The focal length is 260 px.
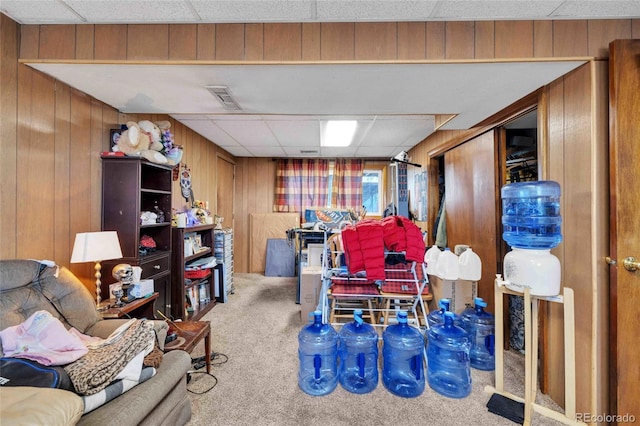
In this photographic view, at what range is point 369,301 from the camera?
2.71 metres

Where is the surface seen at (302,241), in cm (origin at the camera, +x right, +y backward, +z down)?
(-26, -376, 42)

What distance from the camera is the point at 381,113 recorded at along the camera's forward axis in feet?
7.62

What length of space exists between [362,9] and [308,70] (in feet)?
1.45

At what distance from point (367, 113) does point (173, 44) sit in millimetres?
1537

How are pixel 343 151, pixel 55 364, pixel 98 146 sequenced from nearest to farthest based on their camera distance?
pixel 55 364, pixel 98 146, pixel 343 151

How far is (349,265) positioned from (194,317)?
6.62 ft

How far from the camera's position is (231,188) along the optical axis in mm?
4965

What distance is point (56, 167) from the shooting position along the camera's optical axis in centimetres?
183

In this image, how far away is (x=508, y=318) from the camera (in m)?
2.43

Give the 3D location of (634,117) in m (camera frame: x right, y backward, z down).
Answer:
(1.74, -1.41, -0.53)

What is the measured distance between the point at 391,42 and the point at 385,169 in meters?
3.76

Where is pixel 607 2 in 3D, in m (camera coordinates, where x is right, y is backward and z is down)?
(1.59, -1.42, -1.16)

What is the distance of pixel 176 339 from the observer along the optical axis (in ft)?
5.77

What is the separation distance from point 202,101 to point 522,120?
284 centimetres

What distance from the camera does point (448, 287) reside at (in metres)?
2.61

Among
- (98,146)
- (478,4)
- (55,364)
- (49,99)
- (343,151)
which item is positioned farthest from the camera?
(343,151)

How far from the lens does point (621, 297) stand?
1.42 metres

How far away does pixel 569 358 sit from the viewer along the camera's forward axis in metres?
1.47

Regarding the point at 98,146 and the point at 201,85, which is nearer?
the point at 201,85

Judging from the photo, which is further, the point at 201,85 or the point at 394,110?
the point at 394,110

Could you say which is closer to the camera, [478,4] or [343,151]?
[478,4]

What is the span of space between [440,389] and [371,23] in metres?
2.51
